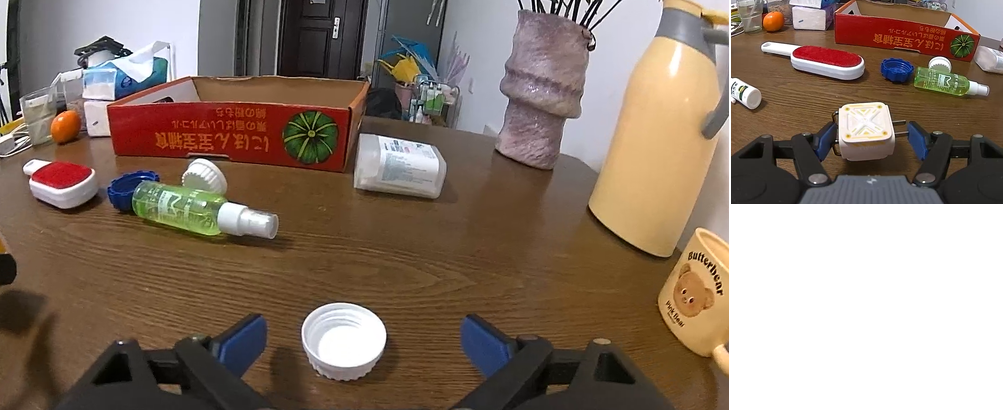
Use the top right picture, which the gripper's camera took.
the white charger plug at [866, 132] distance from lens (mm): 127
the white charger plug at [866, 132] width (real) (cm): 4
